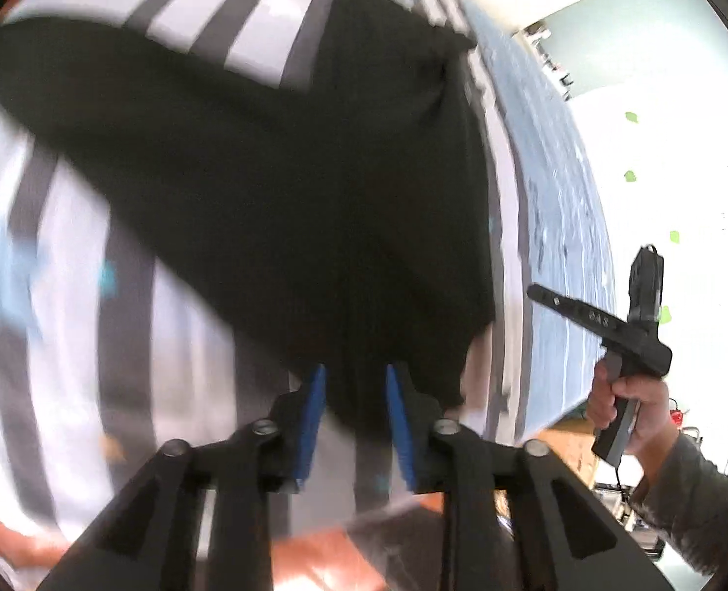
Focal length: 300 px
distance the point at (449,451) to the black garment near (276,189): 8.7 in
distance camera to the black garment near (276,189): 8.9 in
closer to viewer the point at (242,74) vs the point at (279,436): the point at (279,436)
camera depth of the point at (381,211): 11.3 in
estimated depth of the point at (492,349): 14.5 in
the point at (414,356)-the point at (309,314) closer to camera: the point at (309,314)
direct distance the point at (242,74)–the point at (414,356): 12.7 in
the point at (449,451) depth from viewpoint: 2.8 in
